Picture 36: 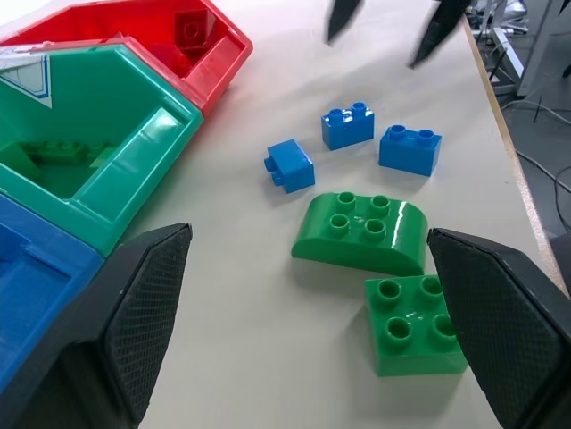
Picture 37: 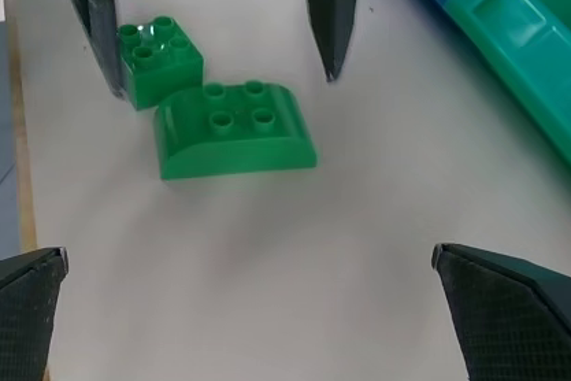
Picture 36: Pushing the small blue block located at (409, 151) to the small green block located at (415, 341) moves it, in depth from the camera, closer
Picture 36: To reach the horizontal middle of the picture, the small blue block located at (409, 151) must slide left.
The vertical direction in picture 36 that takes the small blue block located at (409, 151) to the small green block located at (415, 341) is down.
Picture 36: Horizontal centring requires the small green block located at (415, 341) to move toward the left.
